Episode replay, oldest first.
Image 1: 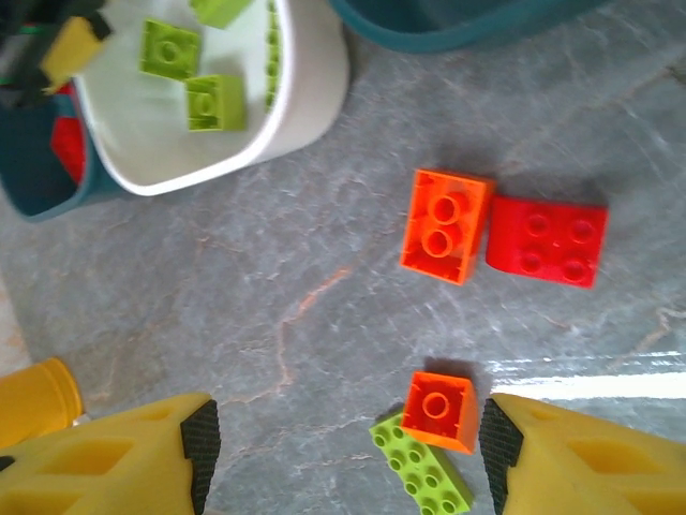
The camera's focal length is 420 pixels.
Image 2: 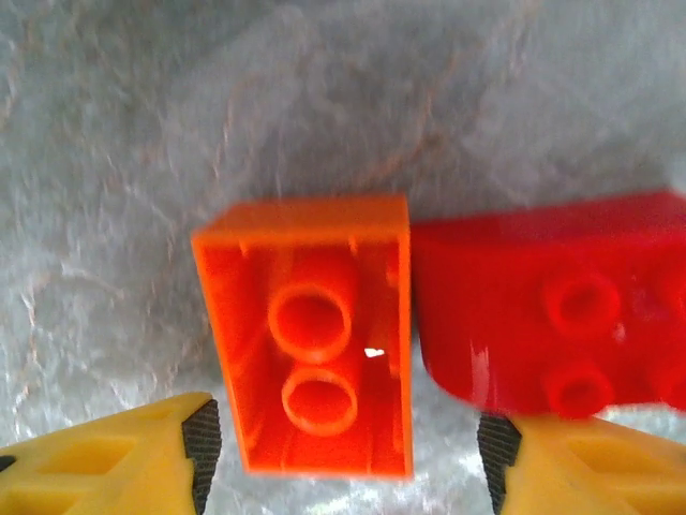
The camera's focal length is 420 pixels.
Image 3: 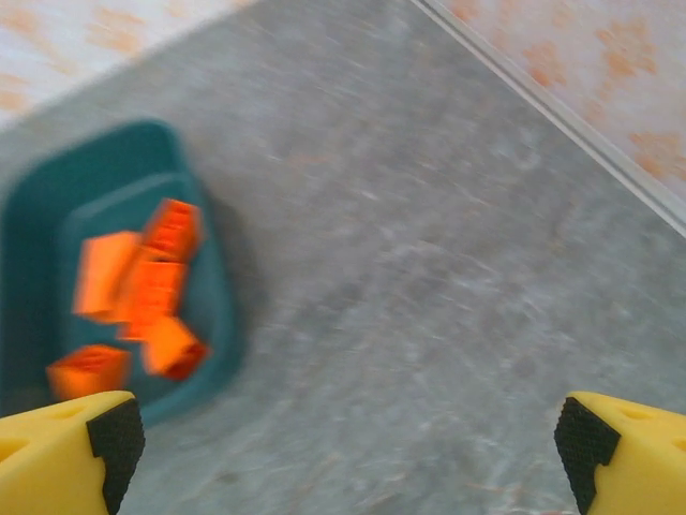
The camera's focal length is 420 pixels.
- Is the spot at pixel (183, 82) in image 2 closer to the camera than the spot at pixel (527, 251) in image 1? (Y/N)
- Y
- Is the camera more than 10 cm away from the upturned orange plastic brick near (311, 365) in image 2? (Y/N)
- N
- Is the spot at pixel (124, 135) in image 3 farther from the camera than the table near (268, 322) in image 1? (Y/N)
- Y
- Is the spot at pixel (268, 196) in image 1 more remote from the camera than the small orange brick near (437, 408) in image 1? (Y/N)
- Y
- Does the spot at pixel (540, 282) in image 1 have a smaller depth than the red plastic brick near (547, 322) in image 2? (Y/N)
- N
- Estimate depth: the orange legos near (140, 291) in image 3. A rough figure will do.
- roughly 32 cm
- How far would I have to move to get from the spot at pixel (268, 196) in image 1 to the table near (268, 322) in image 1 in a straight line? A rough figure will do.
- roughly 9 cm
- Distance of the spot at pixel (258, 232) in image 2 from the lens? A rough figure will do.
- roughly 6 cm
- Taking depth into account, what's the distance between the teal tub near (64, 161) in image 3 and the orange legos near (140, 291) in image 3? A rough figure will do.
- roughly 13 cm
